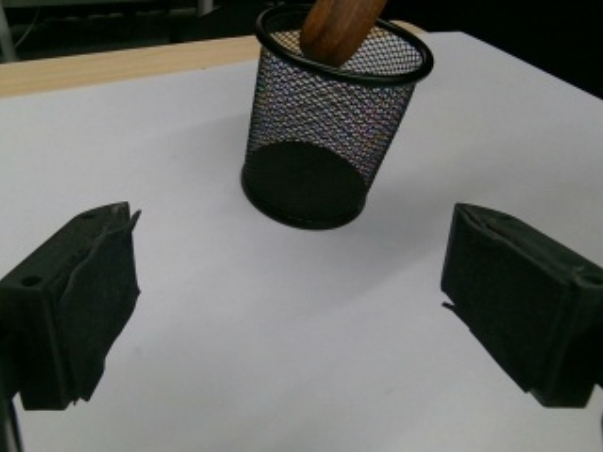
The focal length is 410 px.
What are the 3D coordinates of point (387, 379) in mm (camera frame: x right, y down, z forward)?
(38, 70, 190)

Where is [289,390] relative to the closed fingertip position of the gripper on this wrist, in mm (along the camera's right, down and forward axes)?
(-4, 63, 61)

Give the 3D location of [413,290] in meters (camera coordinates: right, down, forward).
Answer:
(0.061, 0.036, 0.230)

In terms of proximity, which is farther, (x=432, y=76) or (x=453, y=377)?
(x=432, y=76)

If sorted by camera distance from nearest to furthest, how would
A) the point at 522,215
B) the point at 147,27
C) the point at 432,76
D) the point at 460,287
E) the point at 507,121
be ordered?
the point at 460,287 < the point at 522,215 < the point at 507,121 < the point at 432,76 < the point at 147,27

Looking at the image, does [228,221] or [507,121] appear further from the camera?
[507,121]

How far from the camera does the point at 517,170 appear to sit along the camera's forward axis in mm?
343

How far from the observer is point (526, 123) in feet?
1.337

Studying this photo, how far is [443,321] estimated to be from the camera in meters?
0.220

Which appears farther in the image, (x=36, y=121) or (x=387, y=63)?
(x=36, y=121)

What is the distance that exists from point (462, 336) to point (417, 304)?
2.6 cm

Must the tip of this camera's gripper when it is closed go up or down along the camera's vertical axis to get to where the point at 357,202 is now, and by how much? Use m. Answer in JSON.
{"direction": "up", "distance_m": 0.022}

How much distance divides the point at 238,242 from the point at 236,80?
0.614 ft

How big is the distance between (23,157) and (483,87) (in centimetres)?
43.0

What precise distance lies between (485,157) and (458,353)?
19.6 centimetres

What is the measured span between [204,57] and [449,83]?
0.253 m

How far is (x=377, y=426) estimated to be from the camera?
174mm

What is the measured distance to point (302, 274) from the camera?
0.221 meters

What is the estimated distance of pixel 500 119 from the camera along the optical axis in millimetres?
400

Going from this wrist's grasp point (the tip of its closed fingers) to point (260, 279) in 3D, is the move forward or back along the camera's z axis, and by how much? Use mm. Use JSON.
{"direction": "forward", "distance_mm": 98}

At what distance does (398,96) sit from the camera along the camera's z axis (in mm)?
199

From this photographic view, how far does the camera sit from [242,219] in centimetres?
23.9

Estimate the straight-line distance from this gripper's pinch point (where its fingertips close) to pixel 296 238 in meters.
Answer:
0.124

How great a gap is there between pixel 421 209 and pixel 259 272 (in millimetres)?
126

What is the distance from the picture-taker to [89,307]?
2.85 inches

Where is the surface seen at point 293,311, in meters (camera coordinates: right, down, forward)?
(-0.005, 0.042, 0.203)

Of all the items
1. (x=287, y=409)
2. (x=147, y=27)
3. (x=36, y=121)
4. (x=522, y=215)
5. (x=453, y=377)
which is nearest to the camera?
(x=287, y=409)
